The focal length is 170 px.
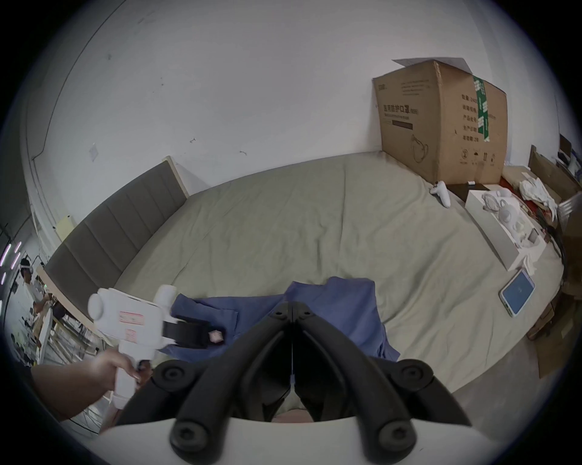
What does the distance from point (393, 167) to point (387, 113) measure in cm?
36.6

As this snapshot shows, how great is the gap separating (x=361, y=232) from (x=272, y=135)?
0.886 metres

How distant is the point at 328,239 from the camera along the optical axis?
43.0 centimetres

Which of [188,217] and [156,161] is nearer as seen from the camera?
[188,217]

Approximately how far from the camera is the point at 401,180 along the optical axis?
0.590 meters

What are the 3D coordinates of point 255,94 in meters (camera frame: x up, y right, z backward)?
(0.845, -0.218, -0.816)

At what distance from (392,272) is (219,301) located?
0.375 metres

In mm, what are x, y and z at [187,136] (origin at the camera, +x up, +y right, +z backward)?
(690, -746, -967)

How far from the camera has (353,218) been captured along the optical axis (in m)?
0.472

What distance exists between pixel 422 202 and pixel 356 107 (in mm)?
784

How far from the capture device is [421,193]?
0.487 metres

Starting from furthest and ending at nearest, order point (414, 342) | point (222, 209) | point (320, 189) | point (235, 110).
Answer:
point (235, 110)
point (222, 209)
point (320, 189)
point (414, 342)

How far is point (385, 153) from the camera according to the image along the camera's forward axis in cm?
88.2

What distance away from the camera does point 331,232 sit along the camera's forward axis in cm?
44.7

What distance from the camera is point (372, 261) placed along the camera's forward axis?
0.345 m

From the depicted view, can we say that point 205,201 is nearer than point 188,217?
No

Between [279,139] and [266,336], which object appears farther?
[279,139]

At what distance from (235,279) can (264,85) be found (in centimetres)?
107.3

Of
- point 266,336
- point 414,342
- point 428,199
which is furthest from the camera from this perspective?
point 428,199

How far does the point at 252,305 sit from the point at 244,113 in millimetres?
1087

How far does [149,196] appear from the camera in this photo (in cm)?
84.6

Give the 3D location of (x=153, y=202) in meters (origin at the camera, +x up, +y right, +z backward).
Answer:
(0.194, -0.890, -0.876)

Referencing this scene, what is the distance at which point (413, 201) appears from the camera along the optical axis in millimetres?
466
